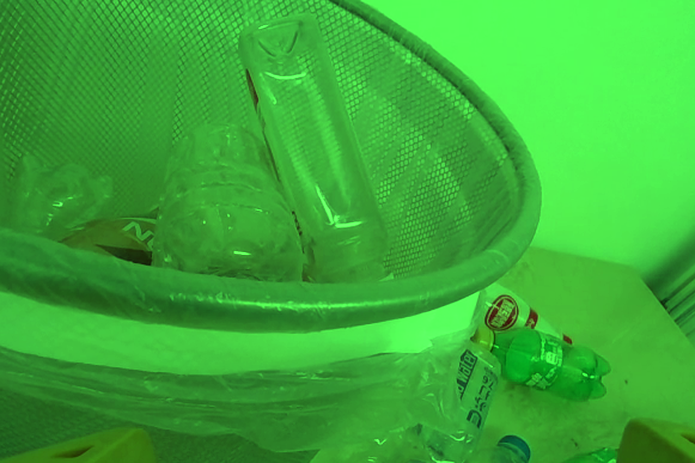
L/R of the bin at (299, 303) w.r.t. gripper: left
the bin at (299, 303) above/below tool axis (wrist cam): 1.0 inches up
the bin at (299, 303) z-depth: 3.7 inches
